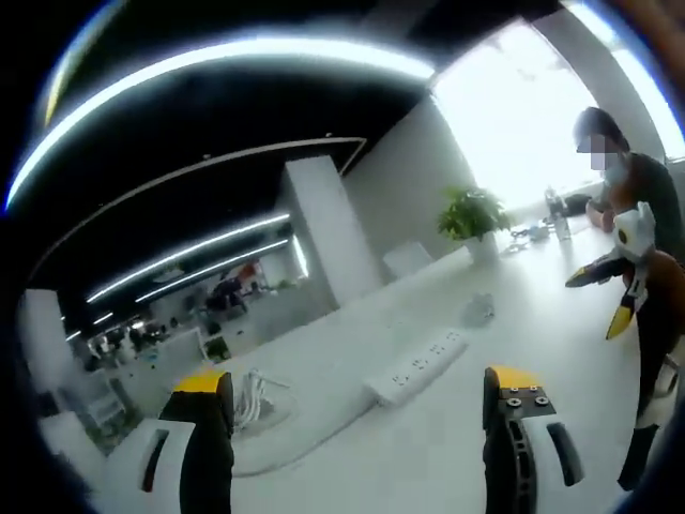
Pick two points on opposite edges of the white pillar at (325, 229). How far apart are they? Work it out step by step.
Actual size: about 79.5 cm
Endpoints: (300, 240), (355, 217)
Apparent size = sqrt((355 - 300)^2 + (240 - 217)^2) = 60 px
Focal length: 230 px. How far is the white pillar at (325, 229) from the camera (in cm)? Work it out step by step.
Depth = focal length * actual size / apparent size = 230 * 79.5 / 60 = 304.8 cm
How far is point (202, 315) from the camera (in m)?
3.40
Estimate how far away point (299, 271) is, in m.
4.24
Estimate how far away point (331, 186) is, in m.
2.88
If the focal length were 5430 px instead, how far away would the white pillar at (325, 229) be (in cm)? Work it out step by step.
Depth = focal length * actual size / apparent size = 5430 * 79.5 / 60 = 7194.8 cm
